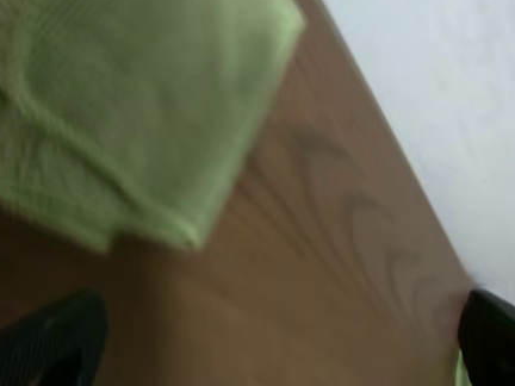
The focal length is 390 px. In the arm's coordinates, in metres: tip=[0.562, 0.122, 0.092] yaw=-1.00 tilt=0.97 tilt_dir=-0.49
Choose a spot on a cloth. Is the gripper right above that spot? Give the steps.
Cloth: pixel (113, 54)
Spot straight below the gripper: (77, 245)
Error right in the picture ~ 0.014 m
Error up in the picture ~ 0.081 m
Picture right, in the arm's axes = (cos(yaw), sin(yaw)) = (cos(-1.00), sin(-1.00)) = (0.540, -0.841)
Picture up, in the arm's axes = (-sin(yaw), cos(yaw)) = (0.841, 0.540)
Move = error right * picture right + error up * picture up = 0.014 * (0.540, -0.841) + 0.081 * (0.841, 0.540) = (0.076, 0.032) m
Goal = tip + move = (0.562, 0.122) + (0.076, 0.032) = (0.638, 0.154) m
Length of the move = sqrt(0.076**2 + 0.032**2) = 0.082 m
Lined up (within 0.02 m)? 0.082 >= 0.02, so no
